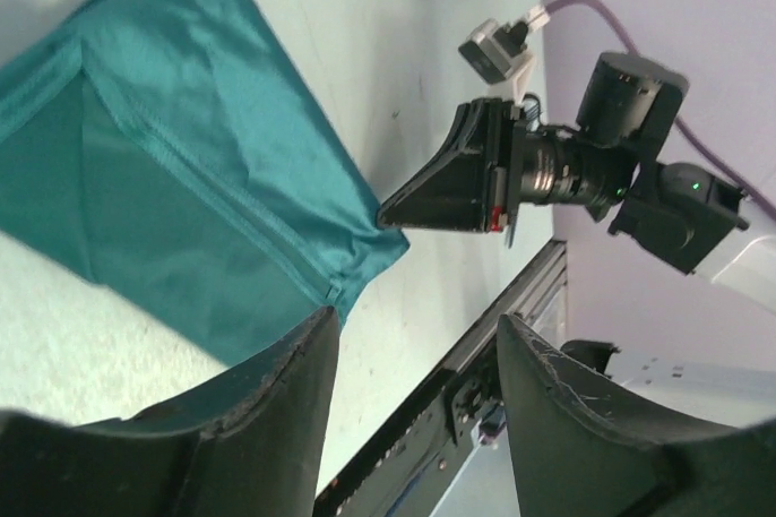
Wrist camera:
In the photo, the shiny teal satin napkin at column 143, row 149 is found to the left of the gripper.
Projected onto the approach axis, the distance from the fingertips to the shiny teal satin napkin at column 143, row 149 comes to 11.0 centimetres.
